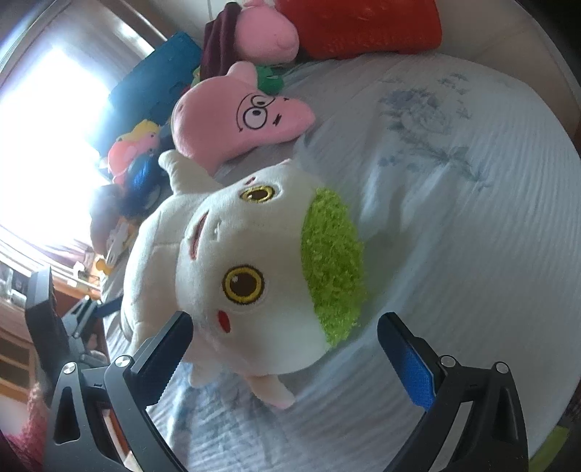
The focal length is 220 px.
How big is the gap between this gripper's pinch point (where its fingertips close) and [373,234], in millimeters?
95

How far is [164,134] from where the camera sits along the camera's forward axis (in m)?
0.494

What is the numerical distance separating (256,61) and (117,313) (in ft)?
1.759

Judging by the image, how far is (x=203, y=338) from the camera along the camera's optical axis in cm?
11.0

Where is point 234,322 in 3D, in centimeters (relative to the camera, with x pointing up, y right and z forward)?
(-3.5, -2.4, 10.0)

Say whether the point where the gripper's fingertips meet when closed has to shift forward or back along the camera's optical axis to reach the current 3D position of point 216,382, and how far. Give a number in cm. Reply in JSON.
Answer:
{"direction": "forward", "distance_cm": 5.4}

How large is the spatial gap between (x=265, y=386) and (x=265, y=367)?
0.092ft

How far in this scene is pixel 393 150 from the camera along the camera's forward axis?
195mm

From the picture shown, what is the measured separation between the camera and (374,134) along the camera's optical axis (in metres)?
0.215

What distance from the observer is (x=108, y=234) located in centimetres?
40.1

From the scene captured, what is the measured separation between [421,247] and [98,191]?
2.015 ft

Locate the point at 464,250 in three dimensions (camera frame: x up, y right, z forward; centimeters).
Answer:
(-0.2, 13.5, 13.1)

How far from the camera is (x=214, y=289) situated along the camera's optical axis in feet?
0.335

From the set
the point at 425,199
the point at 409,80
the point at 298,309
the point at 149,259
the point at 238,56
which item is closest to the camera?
the point at 298,309

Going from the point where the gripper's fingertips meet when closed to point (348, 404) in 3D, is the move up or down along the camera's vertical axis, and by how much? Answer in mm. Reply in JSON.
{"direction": "down", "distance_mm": 75}

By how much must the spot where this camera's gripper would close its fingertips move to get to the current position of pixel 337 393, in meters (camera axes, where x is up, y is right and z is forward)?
(-0.068, 0.036, 0.005)

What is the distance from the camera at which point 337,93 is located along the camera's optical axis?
28.1 centimetres

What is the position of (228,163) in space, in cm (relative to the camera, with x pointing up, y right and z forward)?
(12.7, -8.6, 31.4)

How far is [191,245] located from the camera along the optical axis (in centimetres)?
11.4

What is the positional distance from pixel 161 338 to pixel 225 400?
0.139 m

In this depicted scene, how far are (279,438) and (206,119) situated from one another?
35.4 cm

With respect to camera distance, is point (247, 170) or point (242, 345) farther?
point (247, 170)

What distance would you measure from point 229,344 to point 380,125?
0.261 m

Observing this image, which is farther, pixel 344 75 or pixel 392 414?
pixel 344 75

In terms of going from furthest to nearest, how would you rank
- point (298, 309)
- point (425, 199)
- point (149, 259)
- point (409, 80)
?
1. point (409, 80)
2. point (425, 199)
3. point (149, 259)
4. point (298, 309)

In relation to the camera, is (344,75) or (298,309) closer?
(298,309)

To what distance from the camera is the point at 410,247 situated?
0.154m
